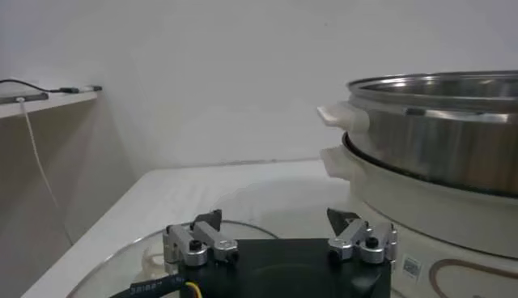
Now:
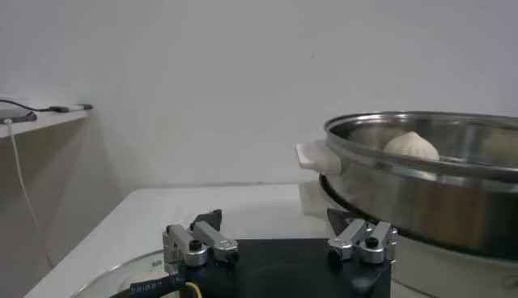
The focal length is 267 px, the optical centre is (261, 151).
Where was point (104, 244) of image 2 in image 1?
[123, 220]
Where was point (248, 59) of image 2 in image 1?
[258, 31]
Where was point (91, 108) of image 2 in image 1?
[101, 89]
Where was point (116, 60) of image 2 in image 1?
[123, 38]
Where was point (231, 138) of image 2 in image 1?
[242, 114]
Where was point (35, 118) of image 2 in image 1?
[47, 97]
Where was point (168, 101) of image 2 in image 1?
[178, 79]
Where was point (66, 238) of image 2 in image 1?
[83, 220]
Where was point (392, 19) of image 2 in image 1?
out of view
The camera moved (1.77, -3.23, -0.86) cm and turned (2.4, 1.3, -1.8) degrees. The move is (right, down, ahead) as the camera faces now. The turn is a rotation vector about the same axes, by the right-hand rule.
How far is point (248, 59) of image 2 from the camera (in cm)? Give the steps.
Match in image 1: (258, 31)
Lens distortion: small
Without the rotation = (258, 31) rotated by (-2.4, -1.3, 1.8) degrees = (256, 44)
Disparity in y = 44 − 59 = -15 px
Pixels from centre = 44 − 151 = -107 px
Depth = (focal length × move down − pixels from centre × move ahead) ÷ disparity = (267 × (-3.23) − (-107) × (-0.86)) ÷ (-15) = (-862.41 − 92.02) ÷ (-15) = -954.43 ÷ (-15) = 63.6 cm
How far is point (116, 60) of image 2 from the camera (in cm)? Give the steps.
Match in image 1: (123, 38)
Lens distortion: small
Without the rotation = (123, 38) rotated by (-2.4, -1.3, 1.8) degrees = (121, 45)
Disparity in y = 45 − 60 = -15 px
Pixels from centre = 45 − 151 = -106 px
Depth = (focal length × move down − pixels from centre × move ahead) ÷ disparity = (267 × (-3.23) − (-106) × (-0.86)) ÷ (-15) = (-862.41 − 91.16) ÷ (-15) = -953.57 ÷ (-15) = 63.6 cm
